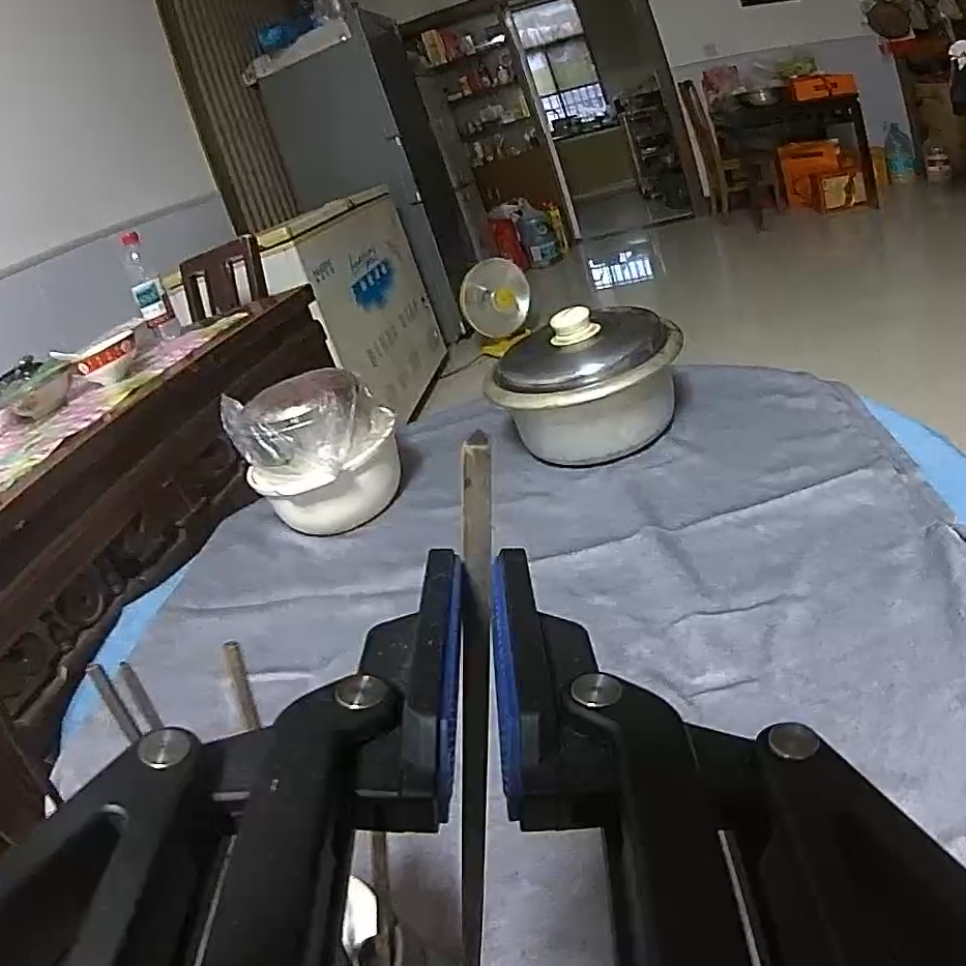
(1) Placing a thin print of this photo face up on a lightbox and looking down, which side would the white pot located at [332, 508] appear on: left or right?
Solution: left
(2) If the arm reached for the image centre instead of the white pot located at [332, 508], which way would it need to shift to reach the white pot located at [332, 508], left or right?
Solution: left
